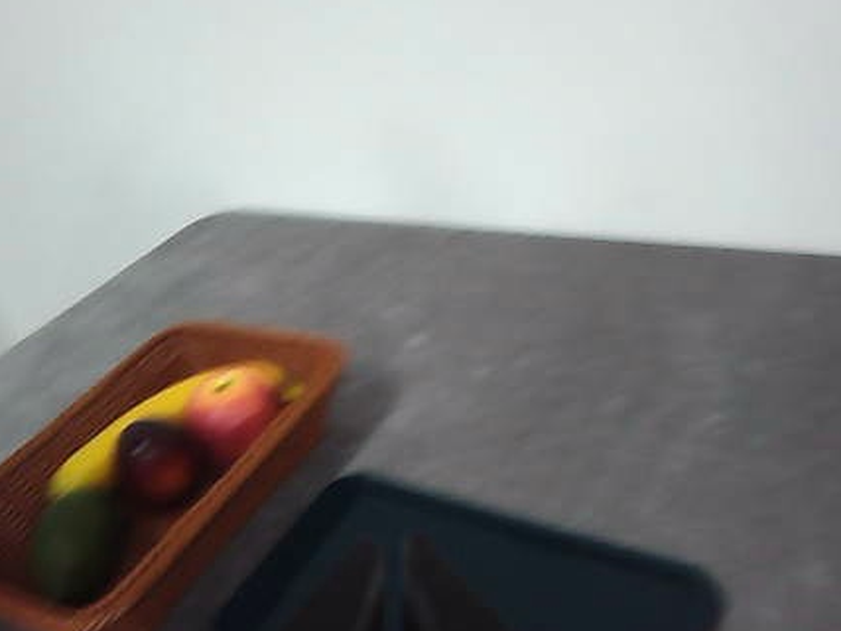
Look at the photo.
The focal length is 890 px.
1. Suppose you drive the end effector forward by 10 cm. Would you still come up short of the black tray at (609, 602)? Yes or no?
Yes
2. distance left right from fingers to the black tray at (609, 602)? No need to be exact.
Right by 12 cm
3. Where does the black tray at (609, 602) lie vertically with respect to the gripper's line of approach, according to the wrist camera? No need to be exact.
Down by 24 cm
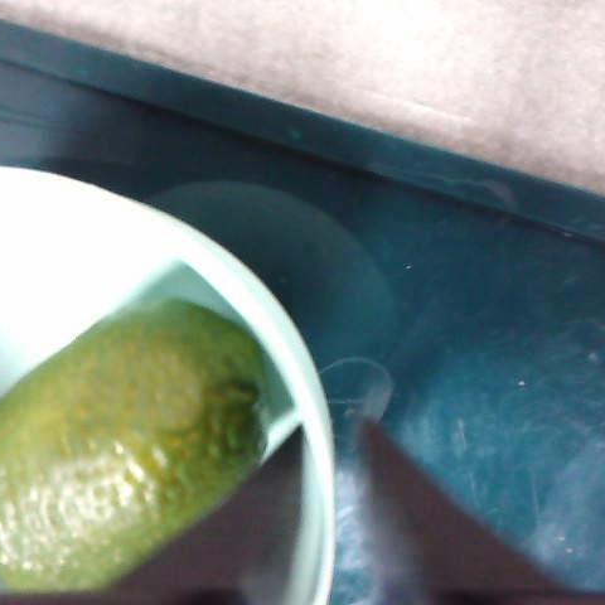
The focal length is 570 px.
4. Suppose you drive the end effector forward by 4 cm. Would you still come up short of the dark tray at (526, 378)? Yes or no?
No
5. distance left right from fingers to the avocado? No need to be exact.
Left by 4 cm
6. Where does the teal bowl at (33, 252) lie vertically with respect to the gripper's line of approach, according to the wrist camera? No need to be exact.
Up by 3 cm
